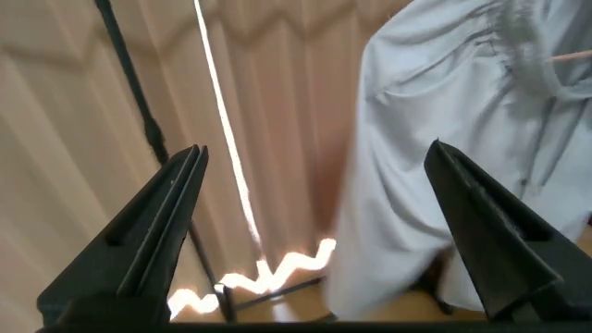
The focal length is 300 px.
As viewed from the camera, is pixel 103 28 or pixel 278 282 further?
pixel 278 282

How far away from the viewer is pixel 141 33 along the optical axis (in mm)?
707

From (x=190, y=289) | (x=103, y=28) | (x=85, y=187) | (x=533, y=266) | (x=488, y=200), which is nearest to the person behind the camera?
(x=533, y=266)

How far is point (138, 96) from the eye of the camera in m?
0.574

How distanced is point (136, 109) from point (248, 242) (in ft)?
2.017

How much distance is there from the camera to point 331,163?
3.635 feet

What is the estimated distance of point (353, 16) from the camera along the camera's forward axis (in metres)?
0.833

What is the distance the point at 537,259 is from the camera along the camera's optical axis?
0.093 meters

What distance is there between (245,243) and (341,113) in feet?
1.958

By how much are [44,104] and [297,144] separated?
67.3 centimetres

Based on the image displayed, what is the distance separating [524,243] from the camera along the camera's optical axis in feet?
0.327

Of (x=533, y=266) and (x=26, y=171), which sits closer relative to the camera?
(x=533, y=266)

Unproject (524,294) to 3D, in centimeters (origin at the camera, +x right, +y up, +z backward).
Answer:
(7.2, -4.0, -9.5)

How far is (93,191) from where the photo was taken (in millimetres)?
878

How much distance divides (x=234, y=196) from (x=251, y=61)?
433mm

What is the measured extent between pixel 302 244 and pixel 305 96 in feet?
2.189

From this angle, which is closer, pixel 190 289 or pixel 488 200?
pixel 488 200

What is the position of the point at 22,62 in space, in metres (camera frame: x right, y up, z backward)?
(-0.588, 0.228, -0.656)

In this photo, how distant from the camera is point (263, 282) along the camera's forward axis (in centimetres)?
127.8

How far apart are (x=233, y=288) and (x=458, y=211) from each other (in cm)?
128.2

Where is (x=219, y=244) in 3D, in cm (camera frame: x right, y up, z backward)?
(-29.0, -30.2, -118.7)

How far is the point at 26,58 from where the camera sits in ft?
2.148

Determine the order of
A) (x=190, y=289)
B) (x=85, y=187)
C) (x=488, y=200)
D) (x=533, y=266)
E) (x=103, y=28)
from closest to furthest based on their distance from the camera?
(x=533, y=266) < (x=488, y=200) < (x=103, y=28) < (x=85, y=187) < (x=190, y=289)
